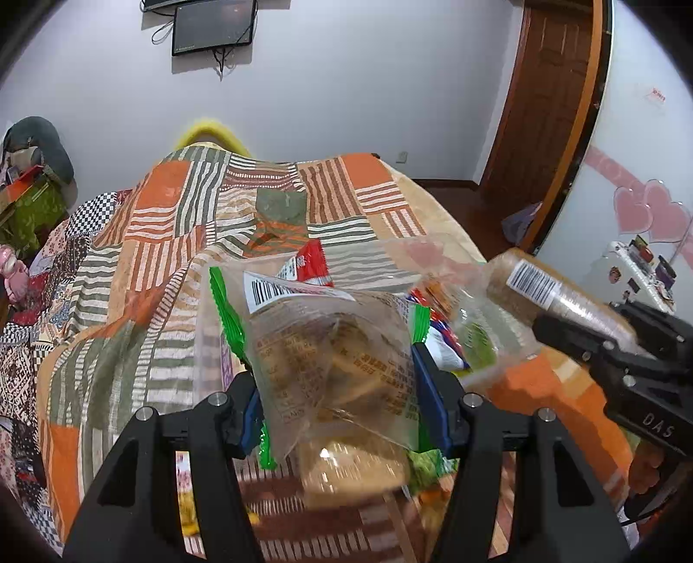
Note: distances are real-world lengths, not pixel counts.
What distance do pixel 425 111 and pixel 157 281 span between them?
1795 mm

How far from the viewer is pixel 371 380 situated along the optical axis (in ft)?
0.289

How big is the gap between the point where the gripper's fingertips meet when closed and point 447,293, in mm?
136

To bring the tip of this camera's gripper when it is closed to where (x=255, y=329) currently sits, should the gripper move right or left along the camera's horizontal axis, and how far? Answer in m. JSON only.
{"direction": "left", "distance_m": 0.028}

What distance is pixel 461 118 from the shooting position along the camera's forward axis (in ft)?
5.250

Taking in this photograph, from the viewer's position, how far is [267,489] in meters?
0.143

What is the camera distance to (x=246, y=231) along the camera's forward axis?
0.430 meters

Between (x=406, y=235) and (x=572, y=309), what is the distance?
1.297 ft

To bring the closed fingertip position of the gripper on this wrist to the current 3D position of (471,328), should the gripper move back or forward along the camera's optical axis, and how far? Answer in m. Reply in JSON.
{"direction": "forward", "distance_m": 0.080}

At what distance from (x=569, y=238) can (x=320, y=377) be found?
4.492 feet

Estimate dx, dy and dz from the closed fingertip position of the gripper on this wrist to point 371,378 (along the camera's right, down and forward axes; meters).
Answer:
(0.008, -0.001, -0.042)

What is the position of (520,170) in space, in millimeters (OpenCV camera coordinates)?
(1315, -831, 1591)

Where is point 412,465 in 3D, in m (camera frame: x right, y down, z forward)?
(0.044, 0.126, 0.145)

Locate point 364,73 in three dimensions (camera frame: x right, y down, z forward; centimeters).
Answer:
(9.3, -116.7, 117.1)

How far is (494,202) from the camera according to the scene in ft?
6.310

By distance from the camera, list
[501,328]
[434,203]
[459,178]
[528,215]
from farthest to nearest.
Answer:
[459,178] → [528,215] → [434,203] → [501,328]

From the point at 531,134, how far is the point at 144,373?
227.0 centimetres

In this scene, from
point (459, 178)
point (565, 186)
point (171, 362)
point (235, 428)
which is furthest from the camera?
point (459, 178)

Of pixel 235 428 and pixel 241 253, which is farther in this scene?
pixel 241 253

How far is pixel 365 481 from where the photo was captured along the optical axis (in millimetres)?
101

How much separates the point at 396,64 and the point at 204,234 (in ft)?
4.963

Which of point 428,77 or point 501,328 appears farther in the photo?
point 428,77

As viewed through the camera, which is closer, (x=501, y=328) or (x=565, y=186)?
(x=501, y=328)

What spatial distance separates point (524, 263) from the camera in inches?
5.27

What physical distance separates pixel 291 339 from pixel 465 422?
0.060m

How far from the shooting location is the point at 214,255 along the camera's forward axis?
0.354 m

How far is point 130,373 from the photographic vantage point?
18.7cm
